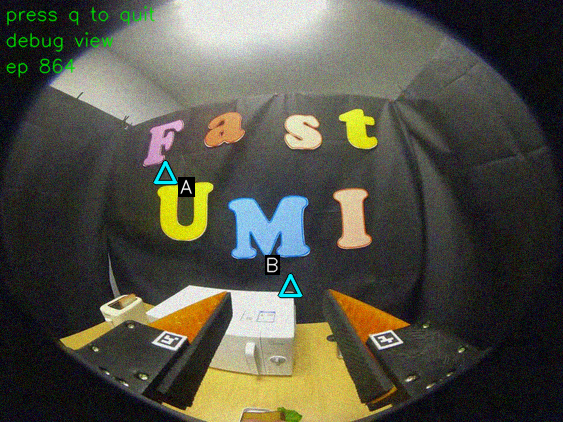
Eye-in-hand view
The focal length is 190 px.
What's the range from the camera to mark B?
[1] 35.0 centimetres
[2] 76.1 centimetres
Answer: 2
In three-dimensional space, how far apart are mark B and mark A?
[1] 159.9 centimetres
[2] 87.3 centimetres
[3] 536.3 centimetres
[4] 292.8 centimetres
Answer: 2
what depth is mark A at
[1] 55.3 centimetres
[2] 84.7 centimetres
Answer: 2
